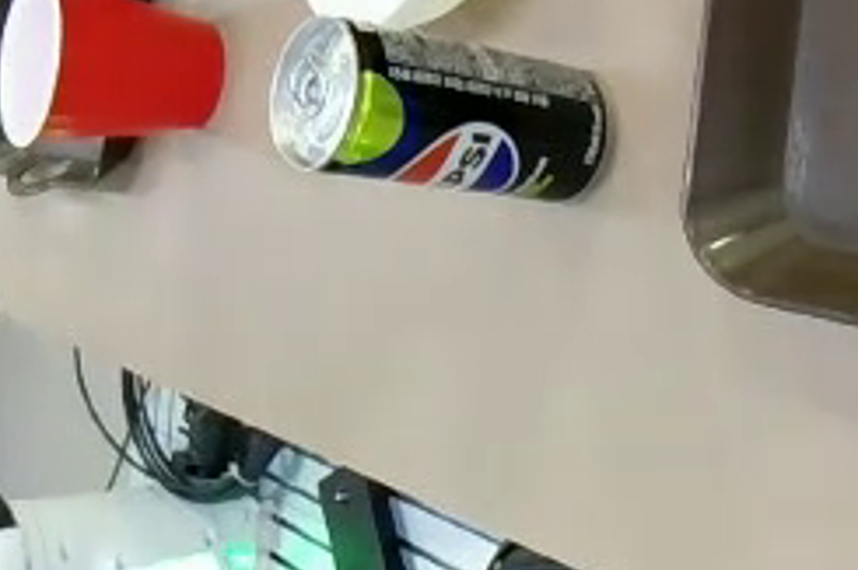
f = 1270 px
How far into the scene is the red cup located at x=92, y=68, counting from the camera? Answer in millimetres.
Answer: 648 mm from the camera.
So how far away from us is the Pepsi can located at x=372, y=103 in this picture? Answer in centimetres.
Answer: Around 38.9 cm.
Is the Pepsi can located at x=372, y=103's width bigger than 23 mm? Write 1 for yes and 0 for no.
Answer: 1
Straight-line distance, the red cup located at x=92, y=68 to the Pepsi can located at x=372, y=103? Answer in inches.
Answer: Somewhere around 12.8 in.
